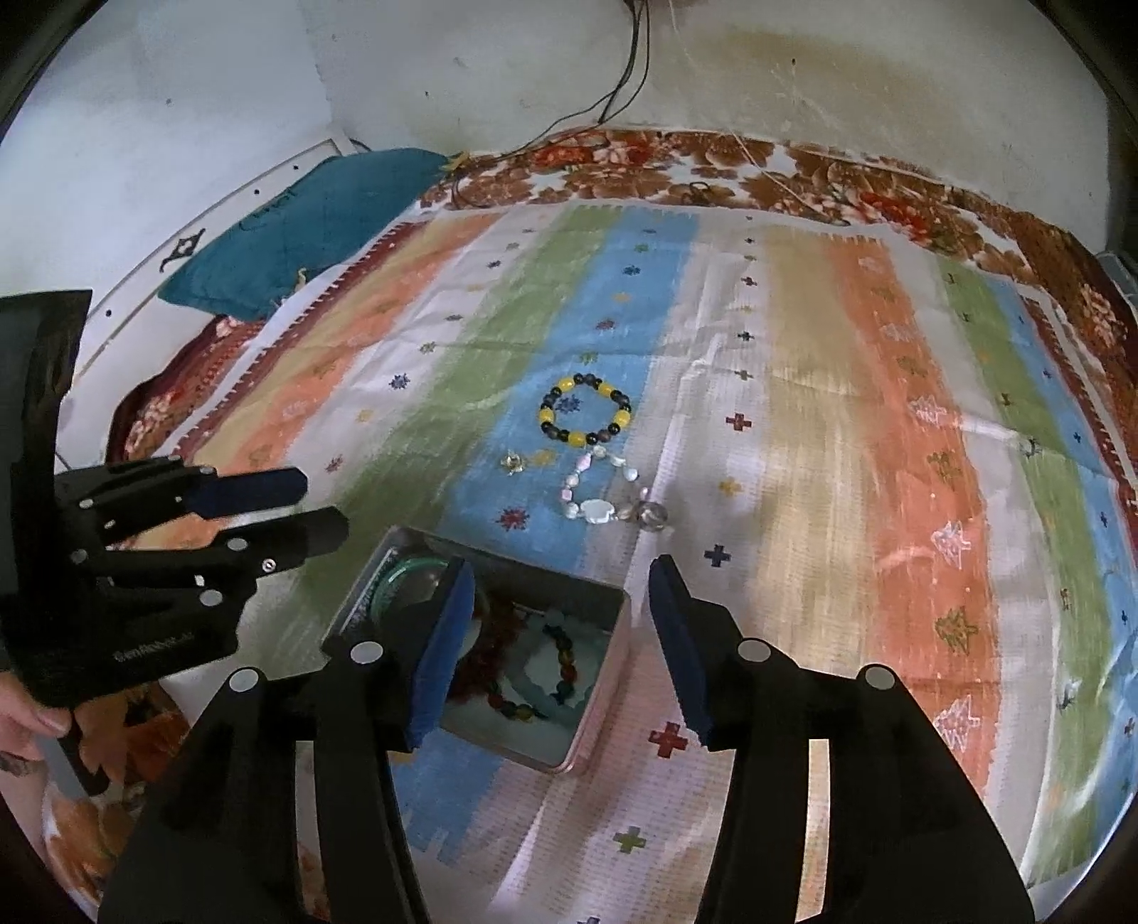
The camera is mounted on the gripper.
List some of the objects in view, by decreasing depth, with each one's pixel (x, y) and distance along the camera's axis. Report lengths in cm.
- teal pillow: [245, 274]; 62.3 cm
- black and yellow bracelet: [546, 414]; 36.5 cm
- white beaded bracelet: [652, 516]; 28.7 cm
- green bangle: [387, 587]; 23.1 cm
- metal tin box: [599, 612]; 22.2 cm

